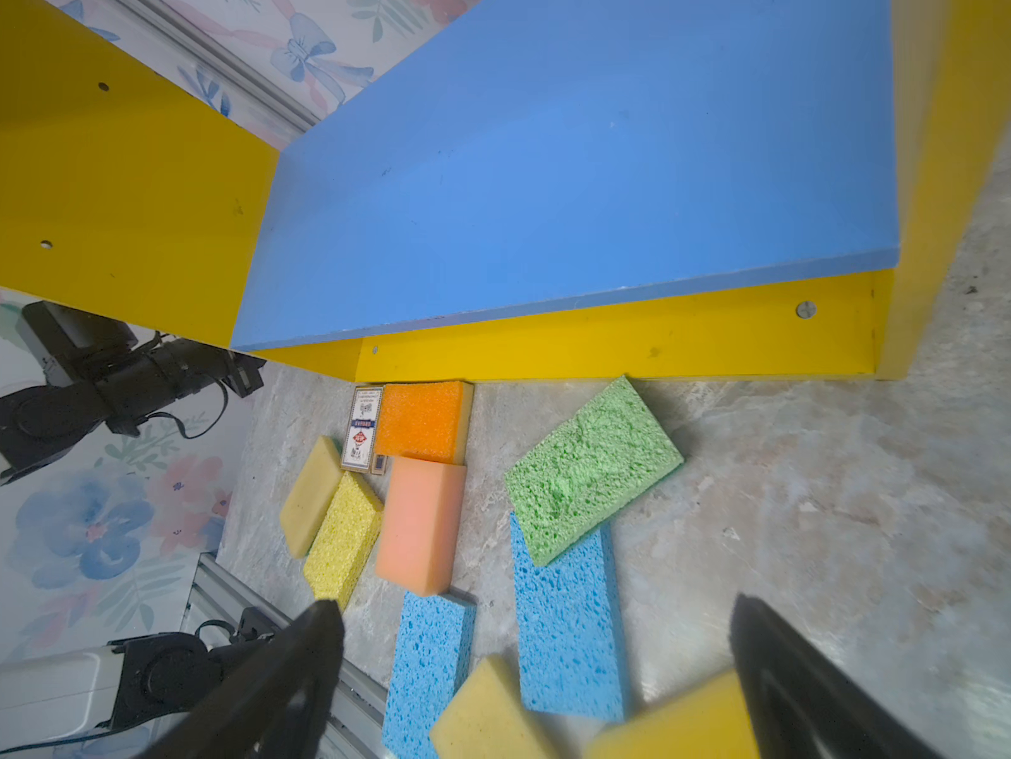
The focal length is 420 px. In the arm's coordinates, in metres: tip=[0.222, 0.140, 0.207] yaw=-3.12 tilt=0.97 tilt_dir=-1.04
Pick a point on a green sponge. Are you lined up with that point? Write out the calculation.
Green sponge: at (592, 467)
Going straight down, the gripper lands at: (728, 569)
Offset right in the picture ≈ -0.071 m
Offset up in the picture ≈ 0.059 m
Picture right, in the arm's axes = (cos(yaw), sin(yaw)) = (cos(-3.12), sin(-3.12)) = (-1.000, -0.022)
Picture up, in the arm's axes = (-sin(yaw), cos(yaw)) = (0.022, -1.000)
Move = offset right · picture right + offset up · picture up = -0.071 · (-1.000, -0.022) + 0.059 · (0.022, -1.000) = (0.072, -0.057) m
Target = tip + move = (0.222, 0.140) + (0.072, -0.057) = (0.294, 0.083) m
Distance to move = √(0.072² + (-0.057)²) = 0.092 m
Lined up (within 0.02 m)? 0.092 ≥ 0.02, so no
